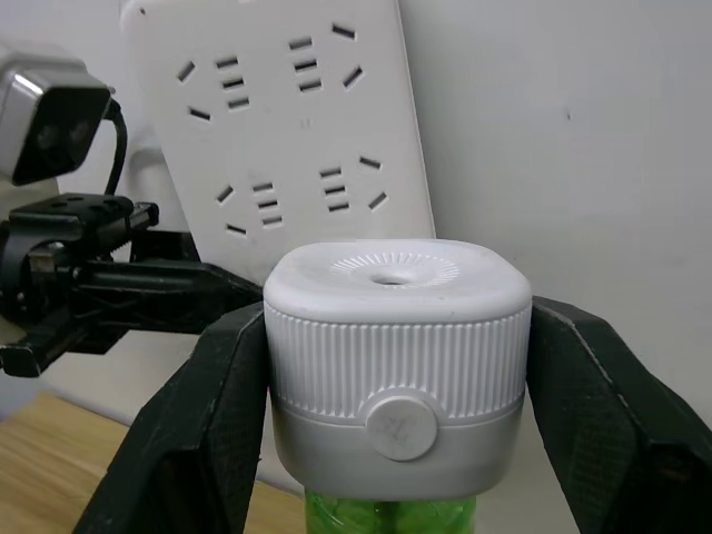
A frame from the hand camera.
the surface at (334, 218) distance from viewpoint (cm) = 14
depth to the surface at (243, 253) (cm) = 15
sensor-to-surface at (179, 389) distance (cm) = 7
